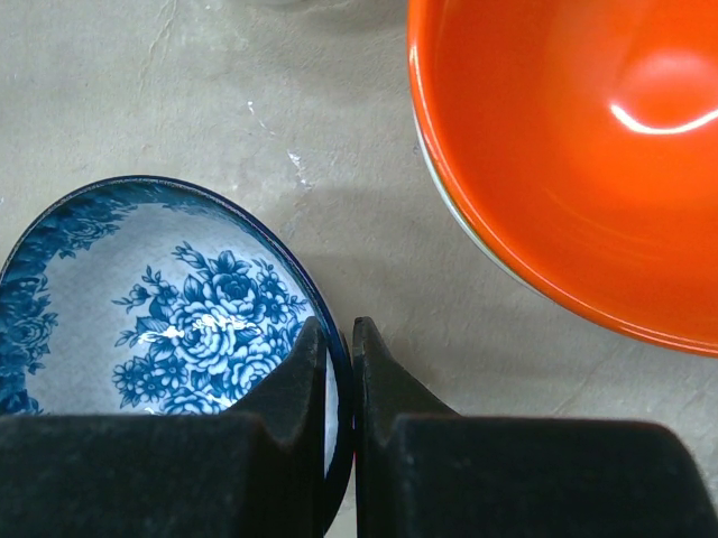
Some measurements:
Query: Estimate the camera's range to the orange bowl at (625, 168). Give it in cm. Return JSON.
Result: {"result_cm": 11.3}
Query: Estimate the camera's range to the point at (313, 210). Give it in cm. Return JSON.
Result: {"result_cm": 18.4}
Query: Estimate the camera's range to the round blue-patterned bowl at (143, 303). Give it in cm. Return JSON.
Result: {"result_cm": 16.6}
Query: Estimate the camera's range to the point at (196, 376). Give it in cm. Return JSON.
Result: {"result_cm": 17.2}
